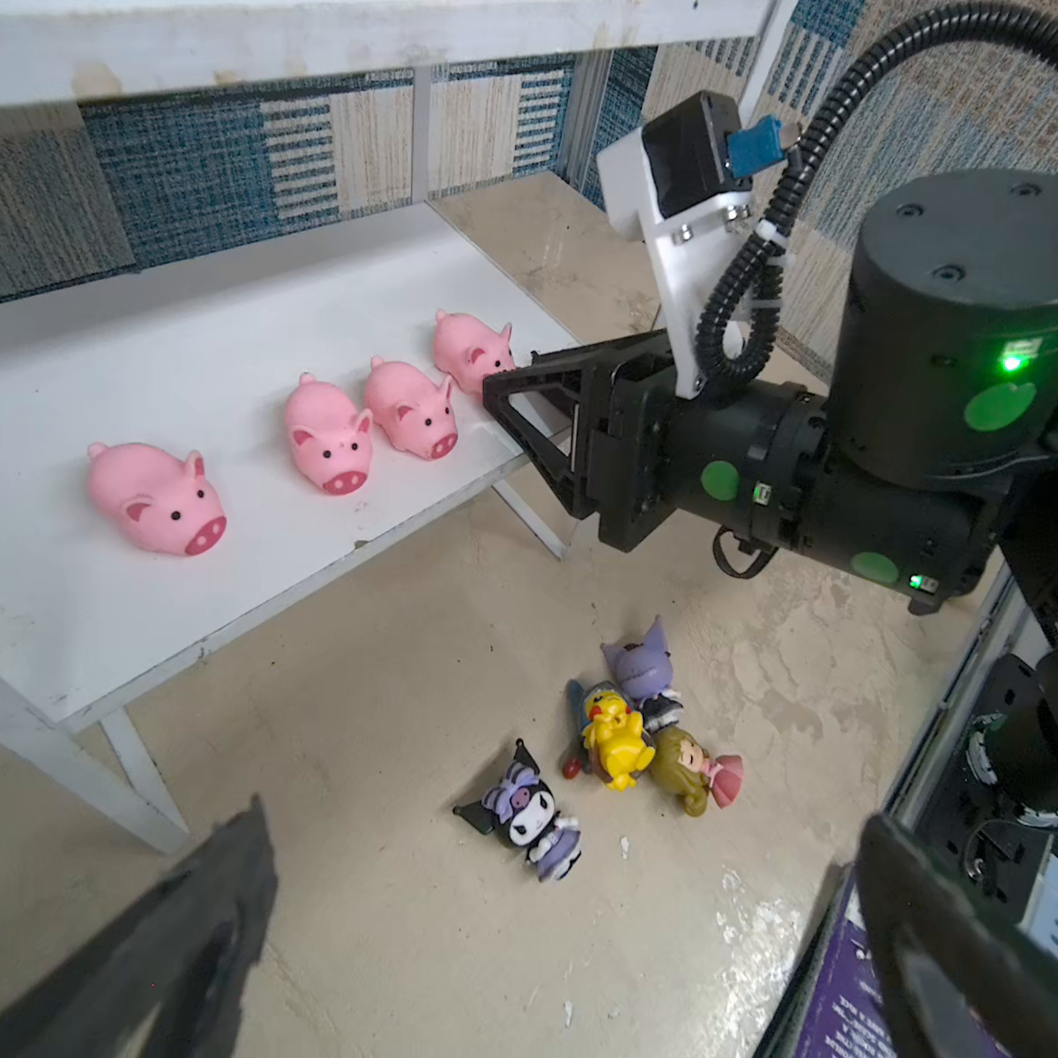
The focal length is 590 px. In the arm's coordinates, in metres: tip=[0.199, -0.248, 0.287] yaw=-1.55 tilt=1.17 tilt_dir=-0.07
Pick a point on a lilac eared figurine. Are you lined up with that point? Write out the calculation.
Lilac eared figurine: pixel (637, 663)
Spot straight below the gripper: (449, 984)
Error right in the picture ≈ 0.101 m
Error up in the picture ≈ 0.156 m
Picture right, in the arm's axes = (cos(yaw), sin(yaw)) = (cos(-1.55), sin(-1.55)) = (0.021, -1.000)
Picture up, in the arm's axes = (-sin(yaw), cos(yaw)) = (1.000, 0.021)
Move = error right * picture right + error up * picture up = 0.101 * (0.021, -1.000) + 0.156 * (1.000, 0.021) = (0.158, -0.098) m
Goal = tip + move = (0.199, -0.248) + (0.158, -0.098) = (0.357, -0.346) m
Length of the move = sqrt(0.158^2 + (-0.098)^2) = 0.186 m
Lined up (within 0.02 m)? 0.186 >= 0.02, so no
